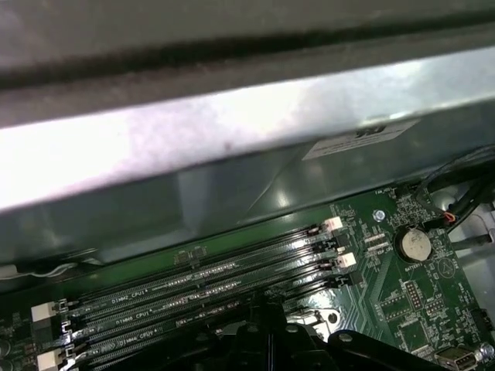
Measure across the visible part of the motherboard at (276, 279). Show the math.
Physical size ≈ 23.6 cm
Opposite edges: (69, 279), (465, 279)
Apparent size = 465 - 69 = 396 px
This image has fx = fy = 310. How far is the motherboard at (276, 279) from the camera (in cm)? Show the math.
Depth = focal length * physical size / apparent size = 310 * 23.6 / 396 = 18.5 cm
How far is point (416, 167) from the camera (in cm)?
16.7
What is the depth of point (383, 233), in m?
0.194
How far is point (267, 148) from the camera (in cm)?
2.9
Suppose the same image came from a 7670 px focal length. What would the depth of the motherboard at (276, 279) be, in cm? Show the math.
Depth = focal length * physical size / apparent size = 7670 * 23.6 / 396 = 457.1 cm
